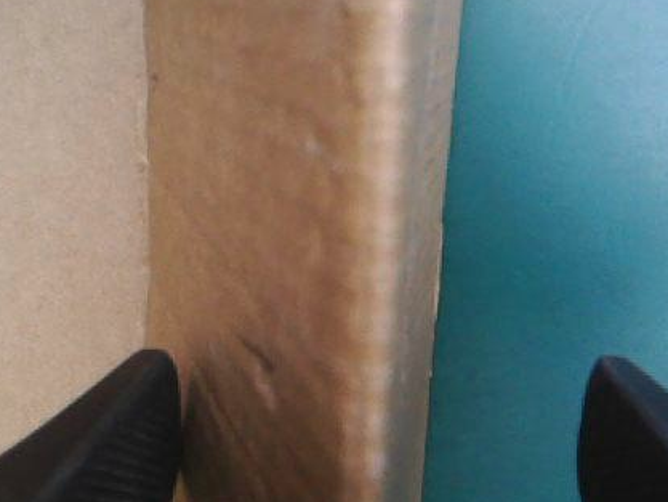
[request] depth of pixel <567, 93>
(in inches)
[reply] About 6.3 in.
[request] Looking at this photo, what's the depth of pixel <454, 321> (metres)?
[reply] About 0.175 m.
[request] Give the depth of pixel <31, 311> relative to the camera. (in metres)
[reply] About 0.196 m.
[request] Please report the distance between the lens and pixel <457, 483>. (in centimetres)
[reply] About 18.3 cm.
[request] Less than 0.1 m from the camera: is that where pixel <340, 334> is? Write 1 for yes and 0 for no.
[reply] 1
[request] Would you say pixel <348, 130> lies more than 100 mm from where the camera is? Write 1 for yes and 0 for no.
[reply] 0
